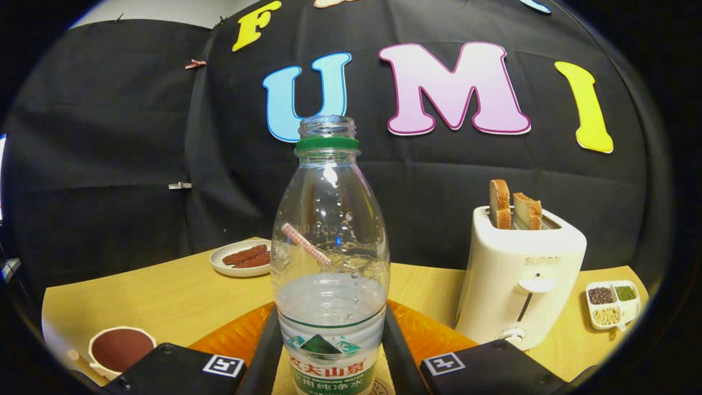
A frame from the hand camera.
Pixel x=154, y=303 — depth?
Answer: 26.7 centimetres
how far is it pixel x=141, y=242 to pixel x=290, y=297
Answer: 98.5 centimetres
What distance separates pixel x=230, y=178 from the camera?
Answer: 80.3 centimetres
Camera-to-pixel x=195, y=274 range?
Answer: 41.5 centimetres
Distance between pixel x=154, y=303 and pixel x=151, y=182 please
Answer: 70.6 centimetres
Please report the distance between the lens and pixel x=290, y=297.
Answer: 9.6 centimetres
